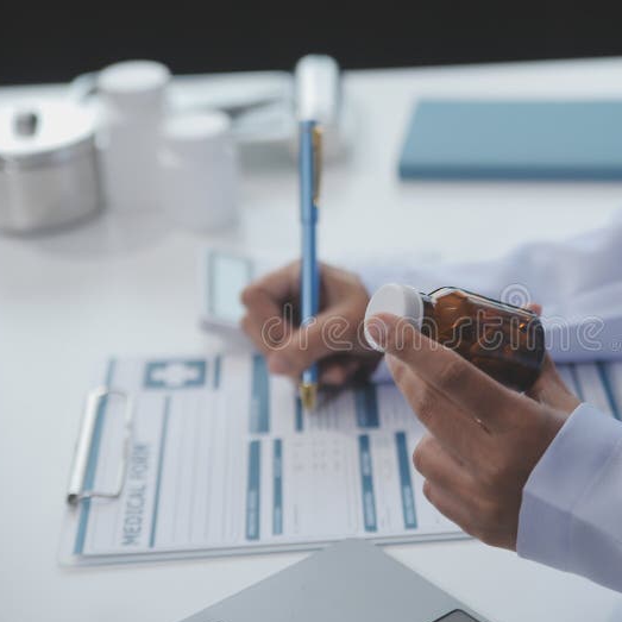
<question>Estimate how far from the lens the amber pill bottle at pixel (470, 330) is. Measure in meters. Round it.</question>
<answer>Approximately 0.77 m</answer>
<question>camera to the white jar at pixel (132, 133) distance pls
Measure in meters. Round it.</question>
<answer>Approximately 1.08 m</answer>
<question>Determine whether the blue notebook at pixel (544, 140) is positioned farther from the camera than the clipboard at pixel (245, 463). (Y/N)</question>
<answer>Y</answer>
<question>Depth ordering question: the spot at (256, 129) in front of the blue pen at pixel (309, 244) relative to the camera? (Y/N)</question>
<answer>N</answer>
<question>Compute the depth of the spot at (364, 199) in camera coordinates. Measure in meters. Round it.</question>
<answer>Approximately 1.12 m</answer>
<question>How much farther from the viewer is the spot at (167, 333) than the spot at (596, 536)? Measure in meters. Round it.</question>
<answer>Approximately 0.22 m</answer>
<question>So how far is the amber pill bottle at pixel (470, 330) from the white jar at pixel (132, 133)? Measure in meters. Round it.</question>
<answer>Approximately 0.39 m</answer>
